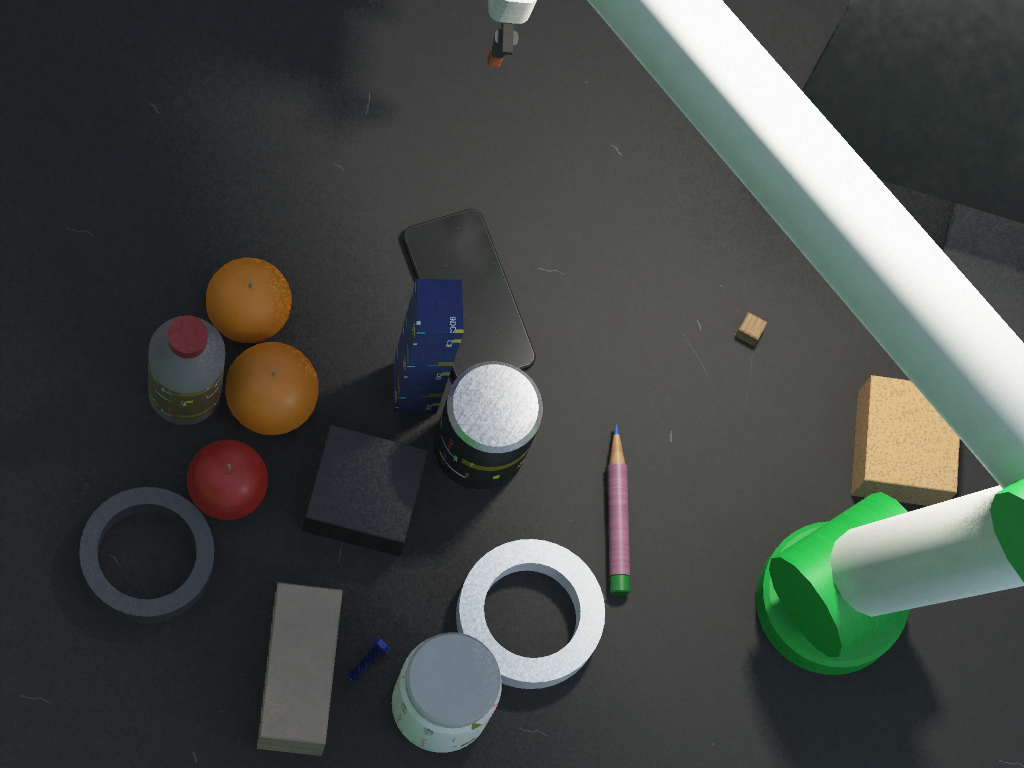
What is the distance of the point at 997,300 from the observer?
2345mm

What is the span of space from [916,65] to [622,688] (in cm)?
53.5

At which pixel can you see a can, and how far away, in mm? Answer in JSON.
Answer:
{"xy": [487, 425], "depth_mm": 2148}

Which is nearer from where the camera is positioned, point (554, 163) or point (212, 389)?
point (212, 389)

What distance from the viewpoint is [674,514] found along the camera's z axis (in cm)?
226.1

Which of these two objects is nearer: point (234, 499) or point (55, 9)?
point (234, 499)

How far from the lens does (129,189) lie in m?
2.29

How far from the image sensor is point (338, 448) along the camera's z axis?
2199 millimetres

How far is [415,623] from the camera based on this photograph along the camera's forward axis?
220.6 centimetres

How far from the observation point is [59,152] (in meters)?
2.29

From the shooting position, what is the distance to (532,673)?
85.83 inches

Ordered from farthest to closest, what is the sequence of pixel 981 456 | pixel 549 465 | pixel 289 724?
pixel 549 465, pixel 289 724, pixel 981 456

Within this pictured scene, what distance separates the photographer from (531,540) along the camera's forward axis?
7.263ft

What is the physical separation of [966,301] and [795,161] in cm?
14.8

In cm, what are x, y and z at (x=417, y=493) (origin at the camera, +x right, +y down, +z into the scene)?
(-7.3, 8.5, 219.6)

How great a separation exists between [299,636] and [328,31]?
1.741 feet

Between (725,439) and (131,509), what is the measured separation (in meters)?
0.48

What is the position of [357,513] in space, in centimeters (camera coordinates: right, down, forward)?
(-11.9, 10.0, 218.4)

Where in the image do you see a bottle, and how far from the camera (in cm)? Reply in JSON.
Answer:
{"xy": [185, 370], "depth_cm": 213.3}
